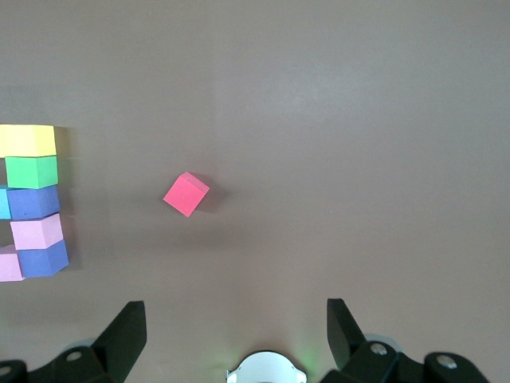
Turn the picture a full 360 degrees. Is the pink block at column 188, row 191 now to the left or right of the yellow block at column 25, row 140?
right

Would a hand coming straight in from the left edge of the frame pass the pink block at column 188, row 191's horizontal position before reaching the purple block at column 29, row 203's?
no

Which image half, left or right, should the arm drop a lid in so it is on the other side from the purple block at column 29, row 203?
right

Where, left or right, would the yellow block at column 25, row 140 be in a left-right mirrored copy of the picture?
right

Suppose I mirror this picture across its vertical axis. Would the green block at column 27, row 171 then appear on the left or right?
right

